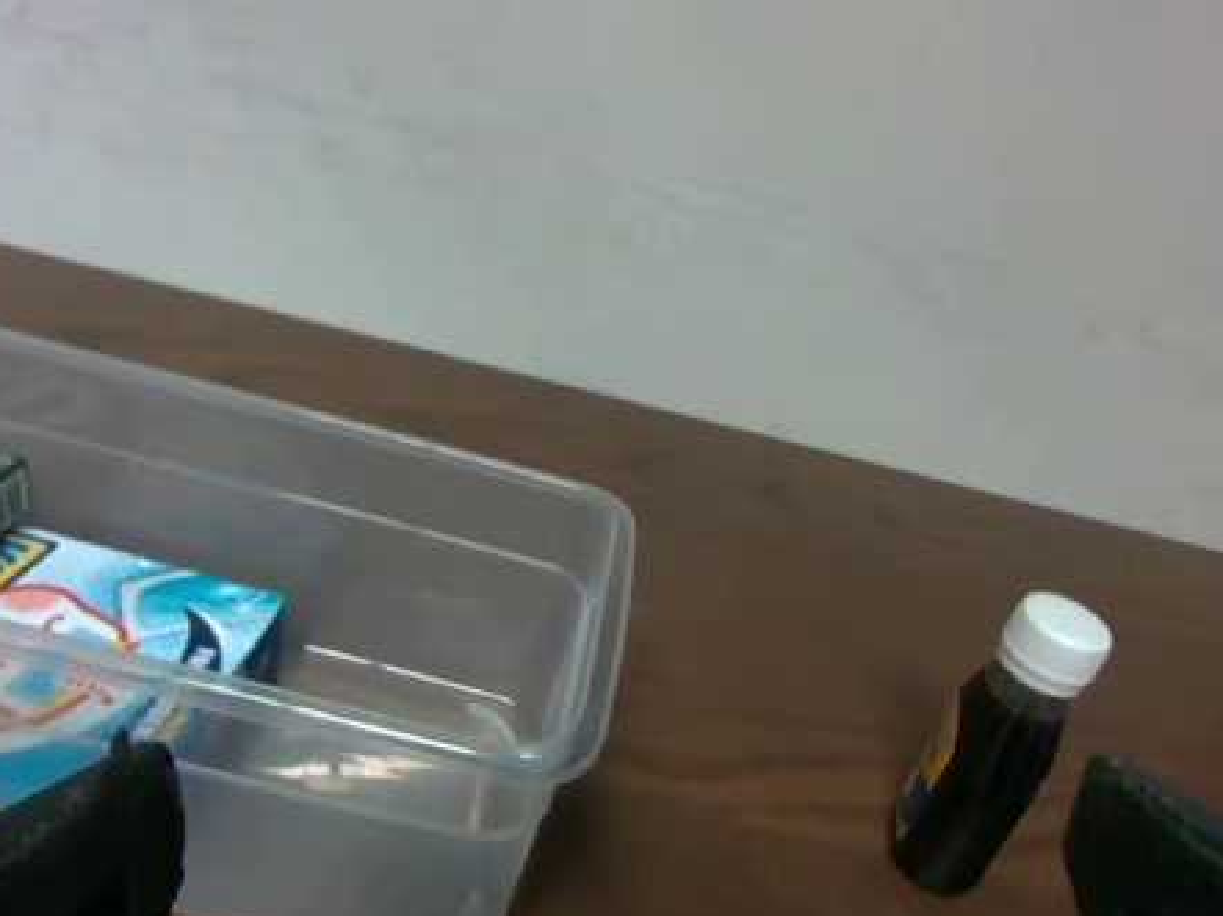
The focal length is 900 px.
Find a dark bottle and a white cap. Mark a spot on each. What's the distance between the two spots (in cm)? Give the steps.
Dark bottle: at (972, 784), depth: about 29.7 cm
White cap: at (1052, 637), depth: about 27.8 cm
Gap across the image: about 5.5 cm
Depth gap = 29.7 - 27.8 = 1.9 cm
Total distance = sqrt(gap across the image^2 + depth gap^2) = sqrt(5.5^2 + 1.9^2) = 5.8 cm
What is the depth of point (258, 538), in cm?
31.9
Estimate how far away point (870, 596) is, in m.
0.48
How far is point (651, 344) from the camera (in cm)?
59.6
